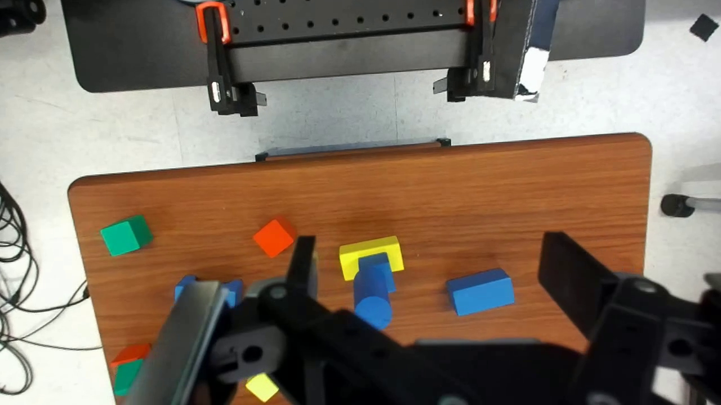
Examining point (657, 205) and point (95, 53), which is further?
point (657, 205)

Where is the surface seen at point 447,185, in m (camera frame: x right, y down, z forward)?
(0.088, -0.019, 0.423)

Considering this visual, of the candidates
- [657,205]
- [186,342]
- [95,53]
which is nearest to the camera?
[186,342]

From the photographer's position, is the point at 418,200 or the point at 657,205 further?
the point at 657,205

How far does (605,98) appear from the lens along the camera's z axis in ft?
3.735

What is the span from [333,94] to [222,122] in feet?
1.040

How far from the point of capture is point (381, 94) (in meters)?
1.122

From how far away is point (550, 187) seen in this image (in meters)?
0.424

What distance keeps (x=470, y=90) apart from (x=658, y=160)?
3.486 ft

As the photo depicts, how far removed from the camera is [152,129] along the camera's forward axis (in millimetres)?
1144

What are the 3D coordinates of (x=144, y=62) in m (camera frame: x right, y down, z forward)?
(-0.224, -0.147, 0.428)

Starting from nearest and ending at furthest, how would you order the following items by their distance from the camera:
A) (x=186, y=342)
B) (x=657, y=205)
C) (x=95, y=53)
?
(x=186, y=342) < (x=95, y=53) < (x=657, y=205)

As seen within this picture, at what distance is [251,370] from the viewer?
114 millimetres

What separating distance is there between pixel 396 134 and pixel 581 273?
1.038m

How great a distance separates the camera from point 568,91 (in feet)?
3.715

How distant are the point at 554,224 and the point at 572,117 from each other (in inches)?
33.65

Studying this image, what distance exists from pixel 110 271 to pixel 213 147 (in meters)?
0.762

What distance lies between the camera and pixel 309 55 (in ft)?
1.401

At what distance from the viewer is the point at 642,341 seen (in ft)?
0.283

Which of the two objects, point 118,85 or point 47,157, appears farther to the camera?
point 47,157

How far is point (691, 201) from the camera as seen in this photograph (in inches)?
45.69

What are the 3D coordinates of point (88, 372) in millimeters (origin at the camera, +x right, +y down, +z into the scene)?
(-890, 549, 1351)

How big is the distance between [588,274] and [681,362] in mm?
32
